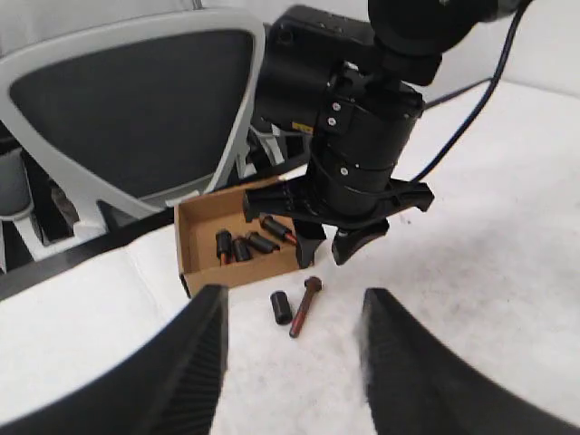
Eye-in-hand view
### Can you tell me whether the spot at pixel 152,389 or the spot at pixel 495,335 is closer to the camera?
spot at pixel 152,389

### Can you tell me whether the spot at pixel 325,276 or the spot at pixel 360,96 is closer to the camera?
spot at pixel 360,96

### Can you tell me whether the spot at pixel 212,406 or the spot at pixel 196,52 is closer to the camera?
spot at pixel 212,406

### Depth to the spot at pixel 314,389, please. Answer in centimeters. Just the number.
39.3

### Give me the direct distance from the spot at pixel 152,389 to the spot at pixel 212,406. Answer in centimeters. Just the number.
3.8

